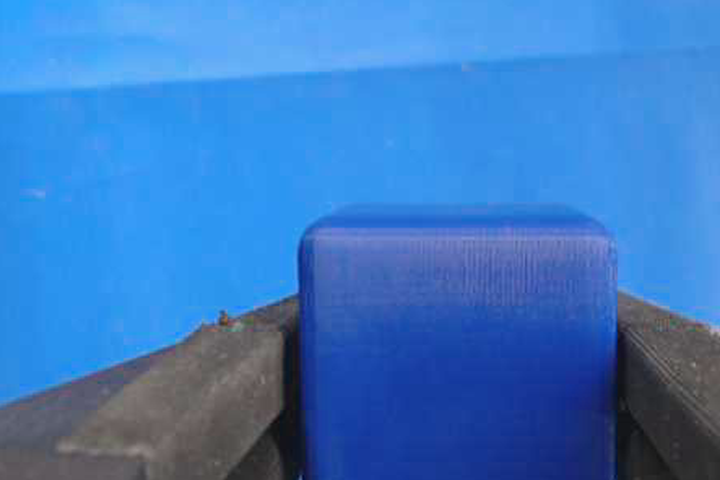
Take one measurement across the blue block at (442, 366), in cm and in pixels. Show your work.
Real size ≈ 4.0 cm
Edge pixels: (299, 366), (616, 366)
Size in the image = 616 − 299 = 317 px
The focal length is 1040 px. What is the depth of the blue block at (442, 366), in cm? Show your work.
Distance = focal length × real size ÷ size in the image = 1040 × 4.0 ÷ 317 = 13.1 cm
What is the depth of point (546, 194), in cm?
39.4
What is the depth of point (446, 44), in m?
0.391
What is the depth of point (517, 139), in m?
0.393
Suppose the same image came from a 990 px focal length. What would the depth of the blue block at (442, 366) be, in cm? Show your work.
Distance = focal length × real size ÷ size in the image = 990 × 4.0 ÷ 317 = 12.5 cm
